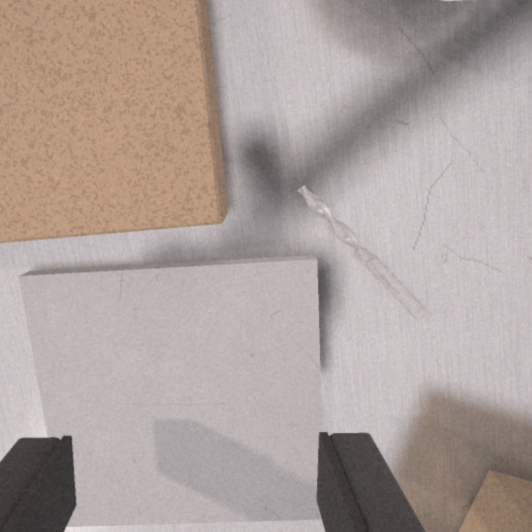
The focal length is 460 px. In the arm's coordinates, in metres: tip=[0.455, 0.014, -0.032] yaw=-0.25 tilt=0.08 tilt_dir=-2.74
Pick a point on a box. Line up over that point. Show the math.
Box: pixel (49, 119)
Where the gripper would land: (210, 402)
Gap right in the image ~ -0.038 m
Gap up in the image ~ 0.087 m
Image right, in the arm's axes = (cos(yaw), sin(yaw)) = (cos(-0.25), sin(-0.25)) = (0.969, -0.247)
Image up, in the arm's axes = (-sin(yaw), cos(yaw)) = (0.247, 0.969)
Move = gap right * image right + gap up * image up = -0.038 * (0.969, -0.247) + 0.087 * (0.247, 0.969) = (-0.015, 0.094) m
New position = tip + move = (0.455, 0.014) + (-0.015, 0.094) = (0.440, 0.108) m
Distance to move = sqrt((-0.015)**2 + 0.094**2) = 0.095 m
Lined up to begin with (within 0.02 m)? 0.095 >= 0.02, so no
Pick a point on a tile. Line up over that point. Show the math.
Tile: pixel (182, 387)
Where the gripper would land: (210, 402)
Gap right in the image ~ -0.009 m
Gap up in the image ~ 0.005 m
Image right, in the arm's axes = (cos(yaw), sin(yaw)) = (cos(-0.25), sin(-0.25)) = (0.969, -0.247)
Image up, in the arm's axes = (-sin(yaw), cos(yaw)) = (0.247, 0.969)
Move = gap right * image right + gap up * image up = -0.009 * (0.969, -0.247) + 0.005 * (0.247, 0.969) = (-0.007, 0.007) m
New position = tip + move = (0.455, 0.014) + (-0.007, 0.007) = (0.448, 0.021) m
Distance to move = sqrt((-0.007)**2 + 0.007**2) = 0.010 m
Lined up to begin with (within 0.02 m)? 0.010 < 0.02, so yes
